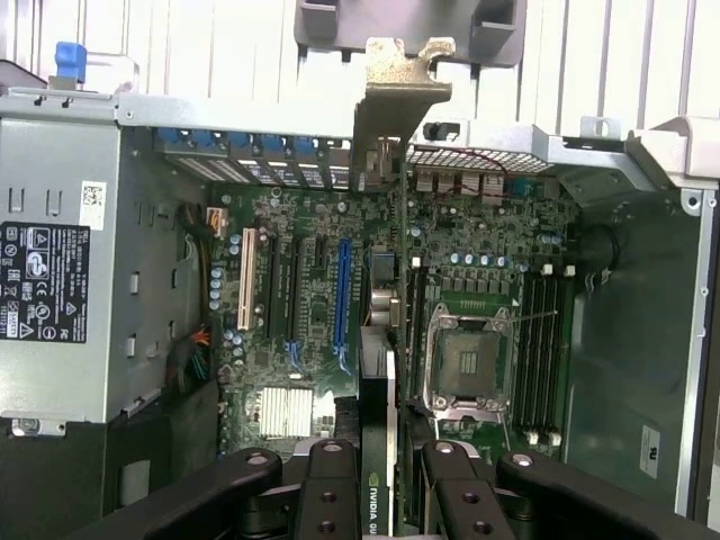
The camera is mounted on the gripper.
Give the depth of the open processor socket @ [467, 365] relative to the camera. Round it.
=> roughly 0.39 meters
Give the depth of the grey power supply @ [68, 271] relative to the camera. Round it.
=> roughly 0.24 meters
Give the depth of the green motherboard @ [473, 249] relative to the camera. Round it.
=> roughly 0.39 meters
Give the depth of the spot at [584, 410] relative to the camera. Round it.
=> roughly 0.37 meters
